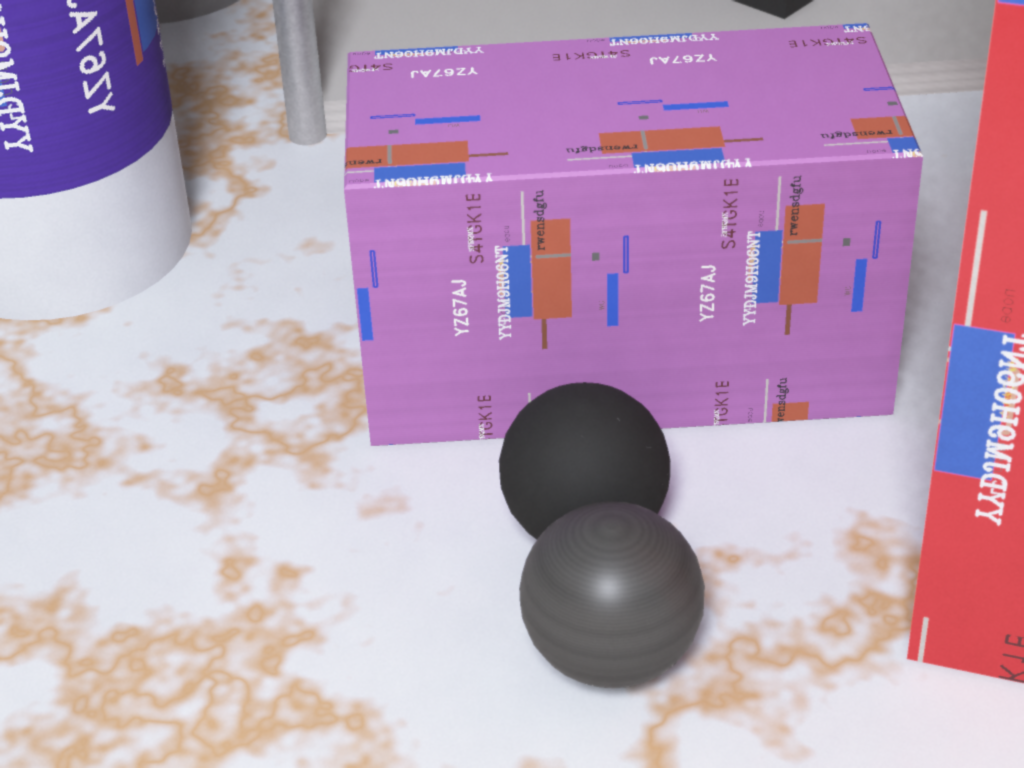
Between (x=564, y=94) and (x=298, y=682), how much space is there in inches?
6.06

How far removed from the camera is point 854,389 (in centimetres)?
48.2

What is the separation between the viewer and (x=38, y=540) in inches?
18.23

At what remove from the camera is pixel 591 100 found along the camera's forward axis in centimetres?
46.3

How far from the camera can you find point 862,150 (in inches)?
17.37

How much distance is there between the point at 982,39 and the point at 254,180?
235mm

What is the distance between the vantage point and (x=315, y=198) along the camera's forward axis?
1.891ft

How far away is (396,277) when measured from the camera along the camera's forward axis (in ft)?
1.487

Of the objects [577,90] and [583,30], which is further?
[583,30]

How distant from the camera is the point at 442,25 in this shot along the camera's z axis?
63.4 centimetres

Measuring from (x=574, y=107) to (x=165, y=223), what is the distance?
139 mm

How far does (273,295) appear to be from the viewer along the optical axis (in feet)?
1.767

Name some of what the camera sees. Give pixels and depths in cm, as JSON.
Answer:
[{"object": "box", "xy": [629, 227], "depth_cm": 44.8}]

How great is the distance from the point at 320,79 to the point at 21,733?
249 millimetres

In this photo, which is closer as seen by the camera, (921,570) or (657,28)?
(921,570)

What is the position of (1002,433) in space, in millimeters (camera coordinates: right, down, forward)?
(96, 10, 377)

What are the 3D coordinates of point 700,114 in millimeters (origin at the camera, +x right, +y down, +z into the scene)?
(45, -64, 456)
